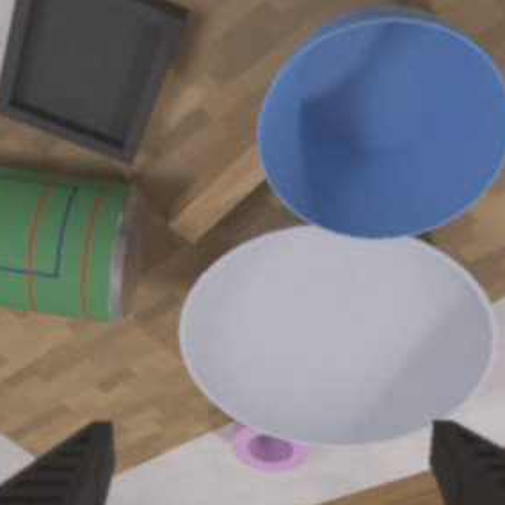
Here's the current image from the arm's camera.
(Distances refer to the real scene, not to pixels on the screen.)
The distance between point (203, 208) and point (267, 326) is 4 inches.
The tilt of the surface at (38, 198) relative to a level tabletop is 77 deg.
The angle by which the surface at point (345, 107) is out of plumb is 90 deg.
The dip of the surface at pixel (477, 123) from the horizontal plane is 75 deg.
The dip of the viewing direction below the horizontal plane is 51 deg.
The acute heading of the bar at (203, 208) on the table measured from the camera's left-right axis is 48 deg.
